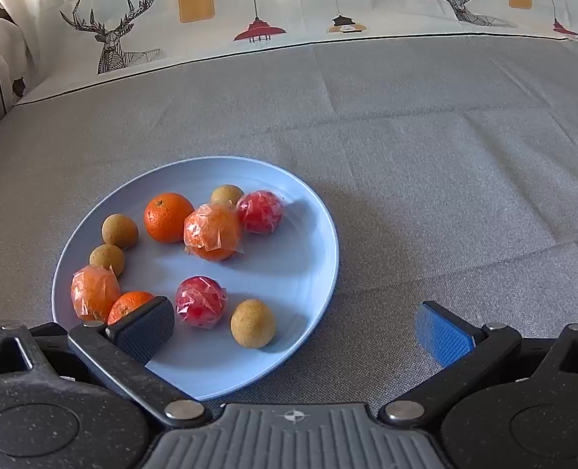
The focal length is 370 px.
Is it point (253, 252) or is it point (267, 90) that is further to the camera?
point (267, 90)

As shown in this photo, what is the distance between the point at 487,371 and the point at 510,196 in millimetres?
250

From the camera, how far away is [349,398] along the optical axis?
186 millimetres

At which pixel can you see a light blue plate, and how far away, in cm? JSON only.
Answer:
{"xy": [299, 259], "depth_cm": 24.5}

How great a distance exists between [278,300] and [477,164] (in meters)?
0.210

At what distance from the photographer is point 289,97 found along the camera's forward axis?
38.9 cm

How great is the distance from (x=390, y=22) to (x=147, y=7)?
0.403 m

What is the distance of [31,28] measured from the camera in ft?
1.556

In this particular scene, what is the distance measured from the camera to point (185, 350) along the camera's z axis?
211 millimetres

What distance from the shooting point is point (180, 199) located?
0.258 metres

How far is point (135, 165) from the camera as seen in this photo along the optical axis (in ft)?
1.131

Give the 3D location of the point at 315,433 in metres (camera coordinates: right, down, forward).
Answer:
(0.004, 0.031, 0.052)

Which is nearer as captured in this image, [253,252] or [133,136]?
[253,252]

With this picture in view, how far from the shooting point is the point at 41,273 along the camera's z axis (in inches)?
10.32

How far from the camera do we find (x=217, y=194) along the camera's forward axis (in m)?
0.266

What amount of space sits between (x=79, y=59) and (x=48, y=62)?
7.3 cm

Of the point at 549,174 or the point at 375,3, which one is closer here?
the point at 549,174

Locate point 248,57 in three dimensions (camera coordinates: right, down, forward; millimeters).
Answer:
(-57, -242, 470)
